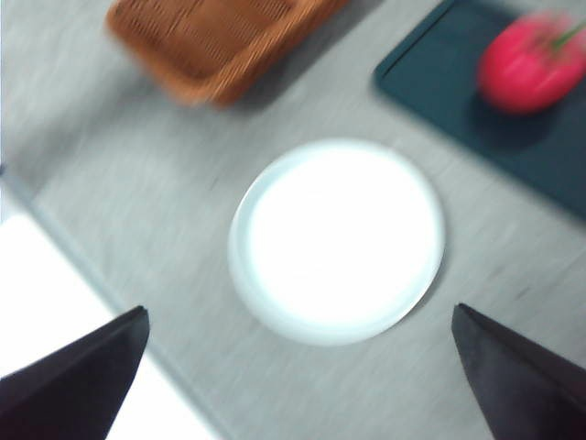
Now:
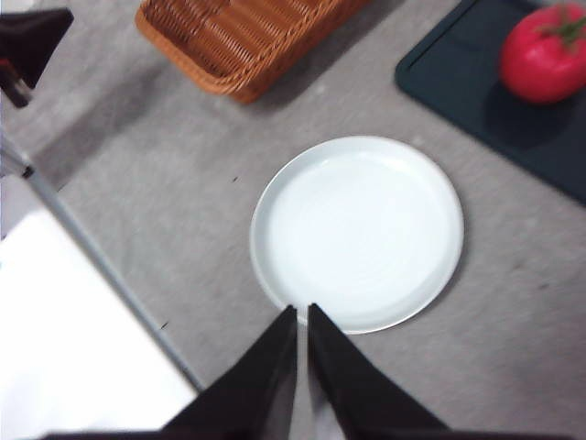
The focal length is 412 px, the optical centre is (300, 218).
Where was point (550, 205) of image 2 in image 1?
[529, 210]
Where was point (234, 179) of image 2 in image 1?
[213, 184]
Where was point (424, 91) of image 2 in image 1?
[404, 93]
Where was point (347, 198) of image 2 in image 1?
[328, 203]
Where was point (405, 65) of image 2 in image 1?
[385, 66]
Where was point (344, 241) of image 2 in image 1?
[325, 247]
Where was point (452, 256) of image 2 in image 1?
[433, 262]
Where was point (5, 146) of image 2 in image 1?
out of view
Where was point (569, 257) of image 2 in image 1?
[547, 262]
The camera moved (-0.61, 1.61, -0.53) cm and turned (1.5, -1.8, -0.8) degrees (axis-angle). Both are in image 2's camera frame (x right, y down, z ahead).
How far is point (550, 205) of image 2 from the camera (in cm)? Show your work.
Same point in image 1: (529, 210)
Lens distortion: small
With the camera's turn undone = (529, 210) rotated by (-1.5, 1.8, 0.8) degrees = (546, 224)
Disparity in y = 224 − 205 = 19 px
Pixels from centre = 224 − 218 = 6 px
Depth = (focal length × move down − pixels from centre × move ahead) ÷ disparity = (412 × 1.61 − 6 × (-0.53)) ÷ 19 = (663.32 − (-3.18)) ÷ 19 = 666.5 ÷ 19 = 35.1 cm
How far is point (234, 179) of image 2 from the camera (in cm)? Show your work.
Same point in image 1: (213, 184)
Lens distortion: small
With the camera's turn undone = (213, 184) rotated by (-1.5, 1.8, 0.8) degrees = (227, 194)
Disparity in y = 194 − 179 = 15 px
Pixels from centre = 194 − 218 = -24 px
Depth = (focal length × move down − pixels from centre × move ahead) ÷ disparity = (412 × 1.61 − (-24) × (-0.53)) ÷ 15 = (663.32 − 12.72) ÷ 15 = 650.6 ÷ 15 = 43.4 cm
